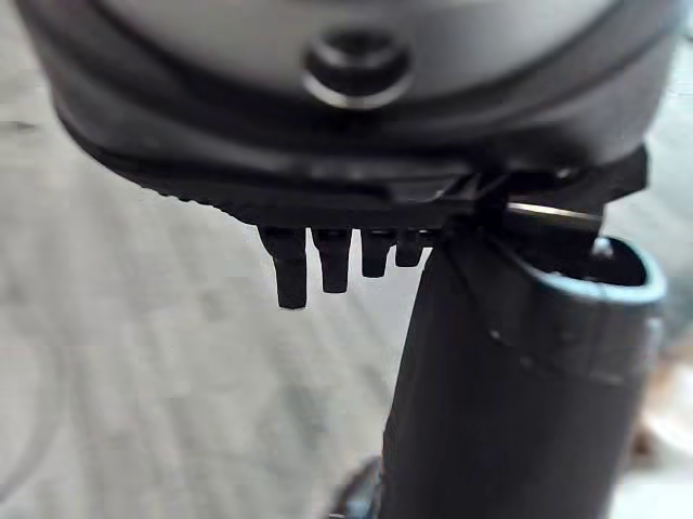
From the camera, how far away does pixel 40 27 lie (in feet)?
0.14

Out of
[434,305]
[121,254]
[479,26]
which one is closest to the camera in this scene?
[479,26]

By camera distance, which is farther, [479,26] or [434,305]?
[434,305]

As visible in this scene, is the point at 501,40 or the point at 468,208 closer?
the point at 501,40

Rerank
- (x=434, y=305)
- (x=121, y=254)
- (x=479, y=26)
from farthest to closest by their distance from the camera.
(x=121, y=254) > (x=434, y=305) > (x=479, y=26)

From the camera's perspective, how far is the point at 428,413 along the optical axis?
0.06 metres

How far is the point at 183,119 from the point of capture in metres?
0.05

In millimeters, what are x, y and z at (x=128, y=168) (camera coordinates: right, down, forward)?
(-41, -19, 57)

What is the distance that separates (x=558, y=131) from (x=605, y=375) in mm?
35

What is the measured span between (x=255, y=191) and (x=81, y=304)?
100.7 centimetres

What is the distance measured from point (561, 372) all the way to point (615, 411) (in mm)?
13

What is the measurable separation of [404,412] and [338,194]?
0.05m

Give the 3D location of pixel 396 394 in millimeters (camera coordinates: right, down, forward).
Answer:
(9, 28, 77)

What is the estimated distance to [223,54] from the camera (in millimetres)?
43

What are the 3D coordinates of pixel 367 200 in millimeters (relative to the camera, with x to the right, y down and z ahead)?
(2, -15, 63)

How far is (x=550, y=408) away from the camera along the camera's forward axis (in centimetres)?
4.4

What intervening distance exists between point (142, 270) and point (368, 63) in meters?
0.97

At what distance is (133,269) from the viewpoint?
837 millimetres

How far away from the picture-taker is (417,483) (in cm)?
6.8

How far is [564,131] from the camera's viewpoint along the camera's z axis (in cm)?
4.8

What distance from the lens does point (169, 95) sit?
1.85 inches

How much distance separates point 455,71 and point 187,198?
55 mm

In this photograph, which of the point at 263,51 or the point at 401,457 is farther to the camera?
the point at 401,457
